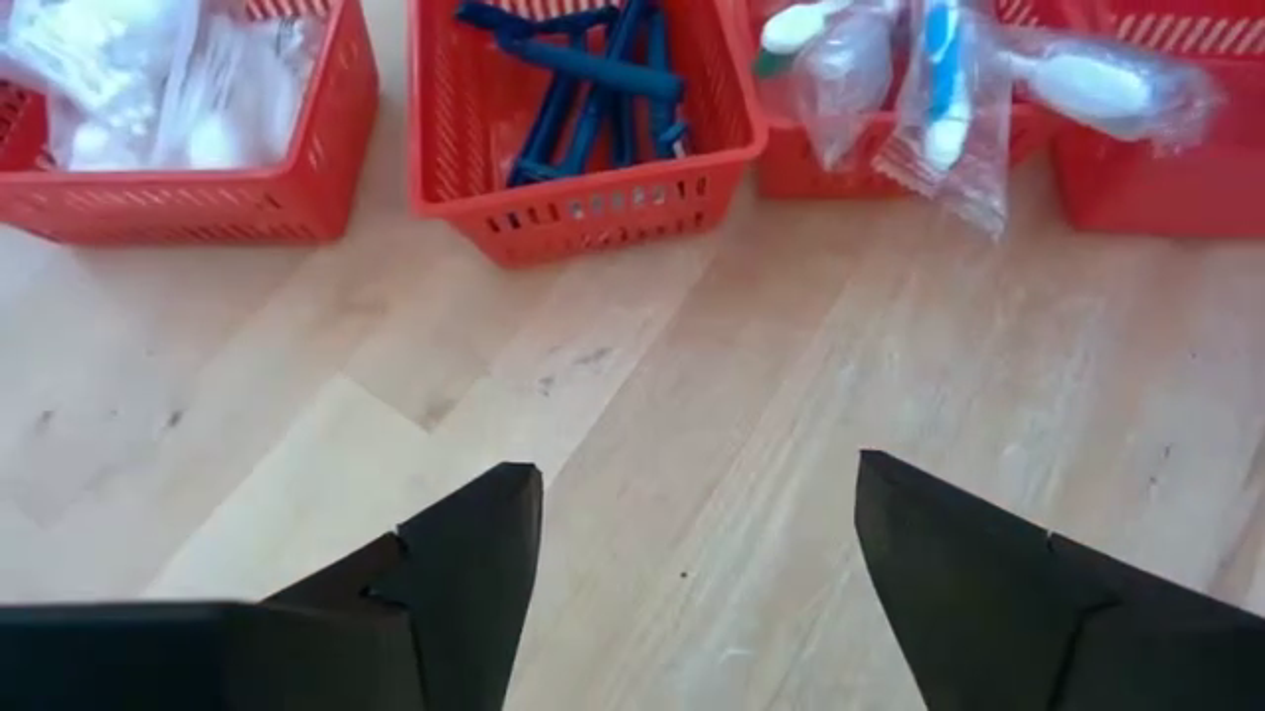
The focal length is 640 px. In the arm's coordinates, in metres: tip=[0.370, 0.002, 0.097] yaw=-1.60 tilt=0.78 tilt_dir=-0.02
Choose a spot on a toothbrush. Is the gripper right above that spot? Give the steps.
Toothbrush: pixel (787, 38)
Spot straight below the gripper: (674, 560)
Gap right in the image: about 0.037 m
Gap up in the image: about 0.147 m
Image right, in the arm's axes = (cos(yaw), sin(yaw)) = (cos(-1.60), sin(-1.60)) = (-0.029, -1.000)
Image up, in the arm's axes = (-sin(yaw), cos(yaw)) = (1.000, -0.029)
Move = gap right * image right + gap up * image up = 0.037 * (-0.029, -1.000) + 0.147 * (1.000, -0.029) = (0.146, -0.041) m
New position = tip + move = (0.370, 0.002) + (0.146, -0.041) = (0.516, -0.039) m
Distance to move = sqrt(0.146^2 + (-0.041)^2) = 0.152 m
Lined up (within 0.02 m)? 0.152 >= 0.02, so no
